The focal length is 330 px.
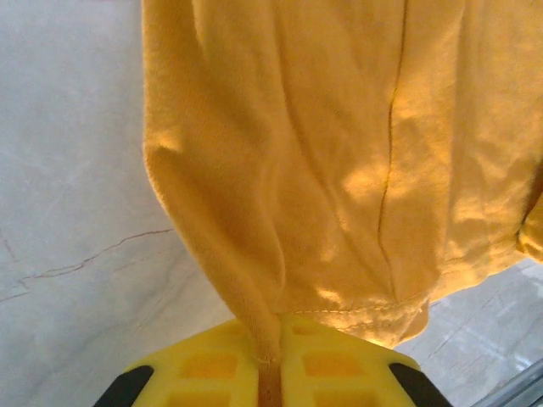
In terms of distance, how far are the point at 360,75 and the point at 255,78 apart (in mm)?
32

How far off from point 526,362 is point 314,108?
272 millimetres

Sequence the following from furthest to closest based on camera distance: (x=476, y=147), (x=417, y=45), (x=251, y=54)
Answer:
(x=476, y=147) → (x=417, y=45) → (x=251, y=54)

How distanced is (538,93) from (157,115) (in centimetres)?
15.5

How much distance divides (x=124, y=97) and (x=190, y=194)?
24 millimetres

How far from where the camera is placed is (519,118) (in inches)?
5.38

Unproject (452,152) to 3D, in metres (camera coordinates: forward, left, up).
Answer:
(0.118, -0.067, 0.019)

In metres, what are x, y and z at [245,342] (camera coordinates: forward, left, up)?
(0.068, 0.004, -0.028)

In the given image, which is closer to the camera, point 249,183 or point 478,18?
point 249,183

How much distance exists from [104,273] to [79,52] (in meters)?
0.05

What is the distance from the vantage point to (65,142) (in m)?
0.07

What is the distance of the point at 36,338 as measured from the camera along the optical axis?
7.3cm

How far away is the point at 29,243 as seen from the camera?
0.221ft

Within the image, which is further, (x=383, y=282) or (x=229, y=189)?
(x=383, y=282)

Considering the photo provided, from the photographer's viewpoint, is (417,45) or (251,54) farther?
(417,45)

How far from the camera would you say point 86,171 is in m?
0.07

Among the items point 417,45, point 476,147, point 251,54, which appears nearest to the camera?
point 251,54

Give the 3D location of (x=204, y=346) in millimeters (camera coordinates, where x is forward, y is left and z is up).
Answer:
(66, 12, -28)

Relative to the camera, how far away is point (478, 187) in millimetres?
135

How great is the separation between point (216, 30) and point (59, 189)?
0.150 feet

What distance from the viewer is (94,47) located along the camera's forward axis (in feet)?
0.21

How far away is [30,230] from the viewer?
6.7cm

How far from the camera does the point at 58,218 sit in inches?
2.70
